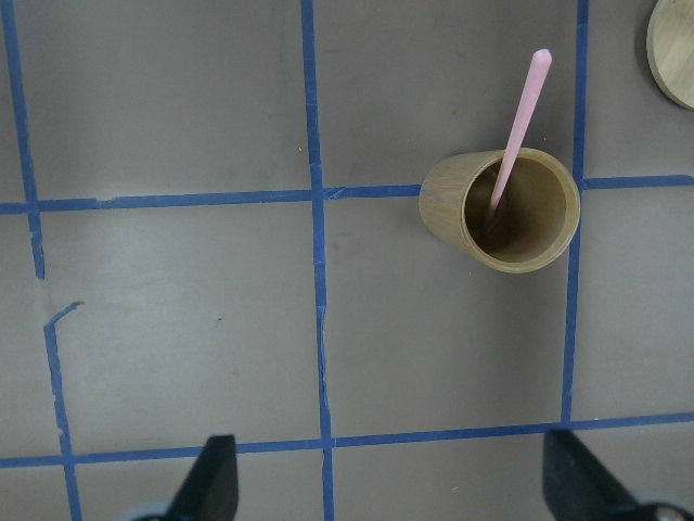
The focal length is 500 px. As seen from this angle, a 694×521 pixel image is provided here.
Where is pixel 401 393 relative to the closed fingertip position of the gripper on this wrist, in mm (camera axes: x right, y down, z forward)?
(39, 71, 327)

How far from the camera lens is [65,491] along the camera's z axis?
483mm

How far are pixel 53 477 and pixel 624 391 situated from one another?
1.845 ft

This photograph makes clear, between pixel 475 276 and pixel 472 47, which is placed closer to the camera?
pixel 472 47

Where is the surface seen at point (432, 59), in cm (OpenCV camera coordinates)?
(7.1, -17.3, 43.4)

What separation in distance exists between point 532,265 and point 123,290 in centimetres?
34.7

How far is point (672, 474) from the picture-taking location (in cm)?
52.2

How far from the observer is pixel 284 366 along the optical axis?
0.475 meters

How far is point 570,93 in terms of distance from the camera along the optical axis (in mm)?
446

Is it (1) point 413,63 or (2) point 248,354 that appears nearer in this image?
(1) point 413,63

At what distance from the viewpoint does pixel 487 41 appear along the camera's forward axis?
0.434 m

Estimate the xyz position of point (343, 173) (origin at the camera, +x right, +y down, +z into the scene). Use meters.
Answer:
(-0.005, -0.077, 0.446)

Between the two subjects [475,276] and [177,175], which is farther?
[475,276]

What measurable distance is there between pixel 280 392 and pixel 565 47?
0.404 m

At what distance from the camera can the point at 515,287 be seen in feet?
1.558

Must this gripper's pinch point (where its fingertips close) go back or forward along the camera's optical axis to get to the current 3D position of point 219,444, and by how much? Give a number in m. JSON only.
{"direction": "back", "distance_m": 0.023}

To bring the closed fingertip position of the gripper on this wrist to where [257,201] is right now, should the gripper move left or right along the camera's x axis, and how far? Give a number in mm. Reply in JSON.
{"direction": "left", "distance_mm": 93}

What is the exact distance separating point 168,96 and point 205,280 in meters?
0.161

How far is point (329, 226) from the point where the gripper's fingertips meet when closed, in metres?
0.308

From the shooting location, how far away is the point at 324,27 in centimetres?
42.4

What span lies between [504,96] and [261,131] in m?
0.215

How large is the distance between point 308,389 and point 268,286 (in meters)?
0.107

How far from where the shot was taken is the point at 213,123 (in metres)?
0.432

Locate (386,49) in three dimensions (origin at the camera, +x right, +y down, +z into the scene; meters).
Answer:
(0.032, -0.180, 0.430)

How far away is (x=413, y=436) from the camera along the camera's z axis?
49.6 cm
